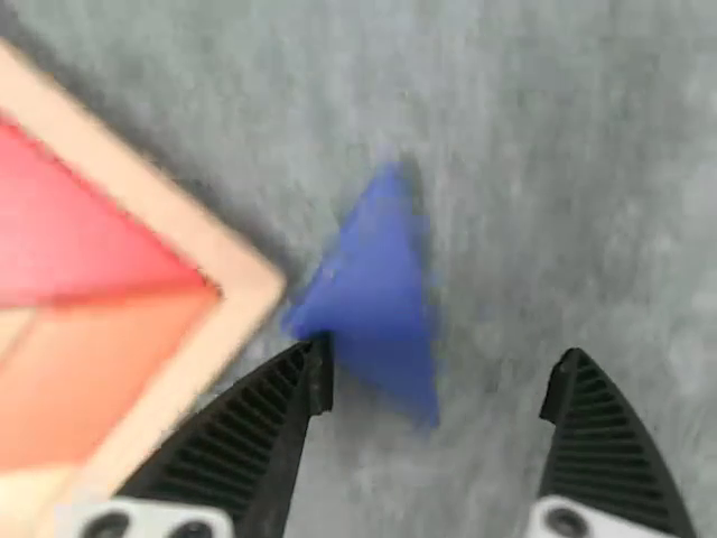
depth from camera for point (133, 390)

119 millimetres

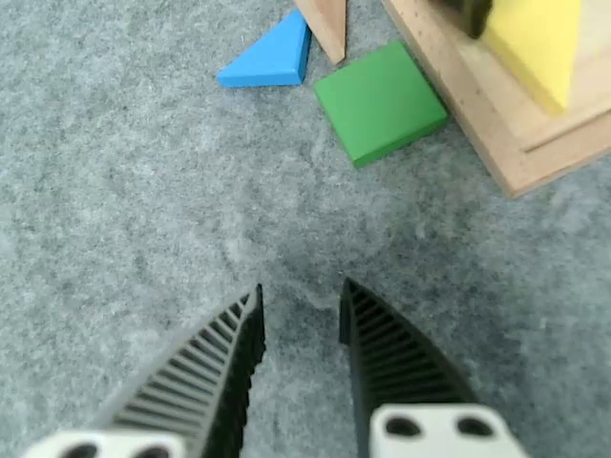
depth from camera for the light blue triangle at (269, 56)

163 millimetres

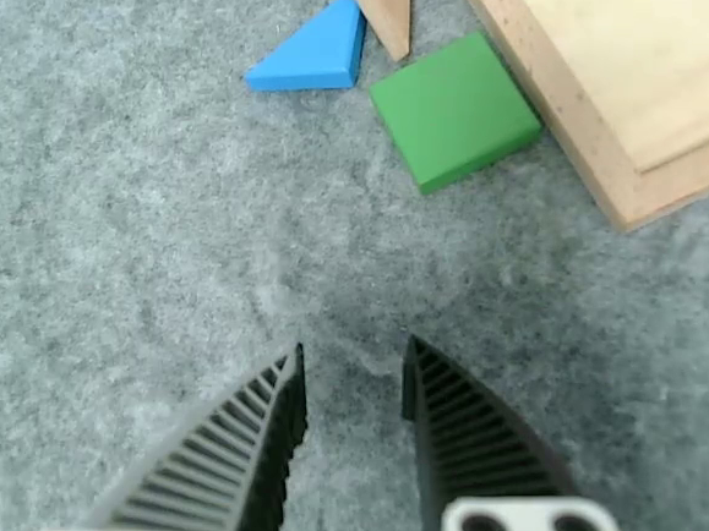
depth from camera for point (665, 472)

129 millimetres

